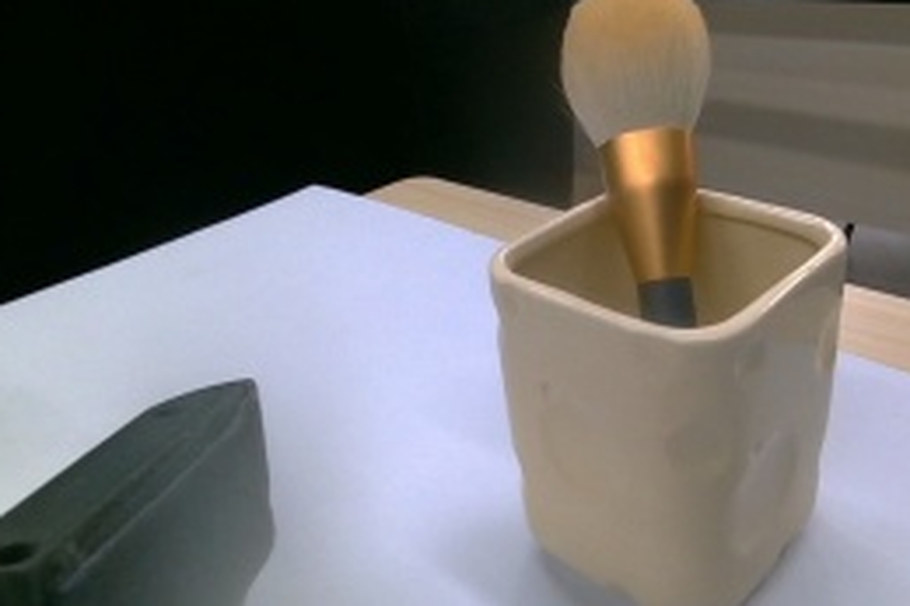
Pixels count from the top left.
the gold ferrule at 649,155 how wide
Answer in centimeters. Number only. 2.5
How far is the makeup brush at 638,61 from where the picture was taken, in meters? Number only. 0.222
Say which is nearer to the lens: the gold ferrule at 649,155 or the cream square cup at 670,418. cream square cup
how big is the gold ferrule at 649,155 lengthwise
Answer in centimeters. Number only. 4.5
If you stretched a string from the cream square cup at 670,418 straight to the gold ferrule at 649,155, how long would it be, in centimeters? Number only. 8.7
